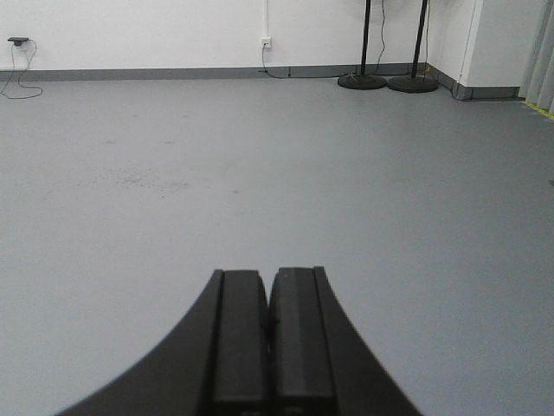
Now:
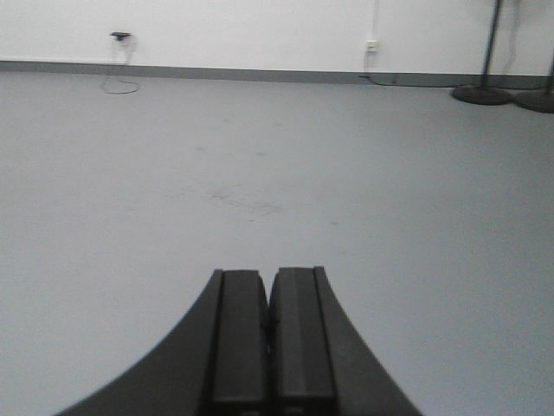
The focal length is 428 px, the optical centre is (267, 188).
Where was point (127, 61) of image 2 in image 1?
[28, 66]
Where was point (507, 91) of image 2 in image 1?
[382, 77]
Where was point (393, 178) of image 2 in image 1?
[286, 153]
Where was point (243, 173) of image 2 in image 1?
[153, 159]
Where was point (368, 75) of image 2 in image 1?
[266, 70]
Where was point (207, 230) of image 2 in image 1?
[121, 209]
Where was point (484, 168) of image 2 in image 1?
[360, 139]
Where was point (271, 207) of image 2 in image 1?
[180, 184]
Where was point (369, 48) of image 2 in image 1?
[264, 45]
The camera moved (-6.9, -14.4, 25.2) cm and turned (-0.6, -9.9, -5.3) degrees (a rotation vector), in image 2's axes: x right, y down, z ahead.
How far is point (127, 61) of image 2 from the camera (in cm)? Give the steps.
Match in image 1: (28, 66)
Lens distortion: small
Without the rotation = (28, 66) rotated by (0.6, 9.9, 5.3) degrees = (128, 53)
Disparity in y = 53 - 61 = -8 px, too small to triangulate
Estimated depth ≈ 375.5 cm
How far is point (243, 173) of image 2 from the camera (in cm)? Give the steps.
Match in image 1: (153, 159)
Lens distortion: small
Without the rotation = (153, 159) rotated by (0.6, 9.9, 5.3) degrees = (233, 149)
Disparity in y = 149 - 173 = -24 px
Pixels from centre = 149 - 188 = -39 px
Depth = (focal length · move down - pixels from centre · move ahead) / disparity = (428 · (-14.4) - (-39) · 25.2) / (-24) = (-6163.2 - (-982.8)) / (-24) = -5180.4 / (-24) = 215.8 cm
